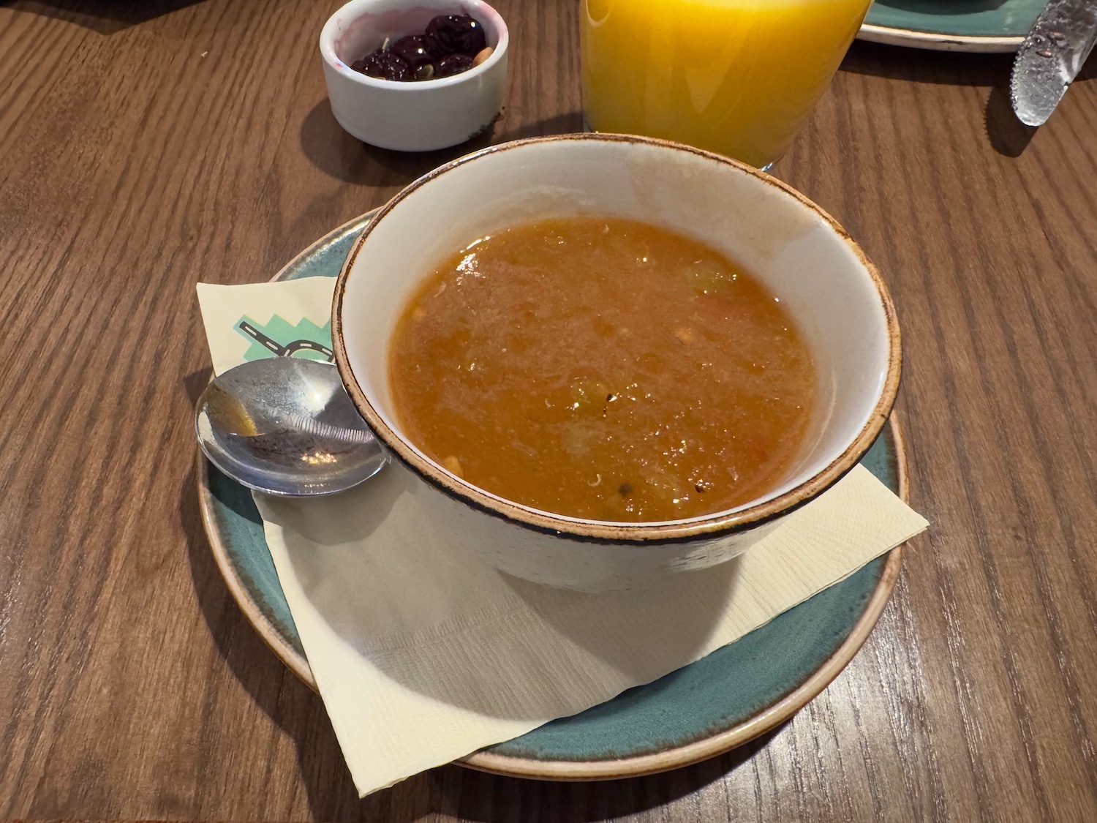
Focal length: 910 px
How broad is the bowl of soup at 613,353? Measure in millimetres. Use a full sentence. The breadth of the bowl of soup at 613,353 is about 134 mm.
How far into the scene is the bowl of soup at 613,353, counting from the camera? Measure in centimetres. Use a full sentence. The distance from the camera to the bowl of soup at 613,353 is 22.0 cm.
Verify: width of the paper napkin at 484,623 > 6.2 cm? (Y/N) Y
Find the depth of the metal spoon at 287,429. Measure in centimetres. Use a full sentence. The camera sees the metal spoon at 287,429 at a depth of 23.5 cm.
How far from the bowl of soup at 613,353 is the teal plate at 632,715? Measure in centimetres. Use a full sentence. The teal plate at 632,715 and the bowl of soup at 613,353 sit about 8.3 cm from each other.
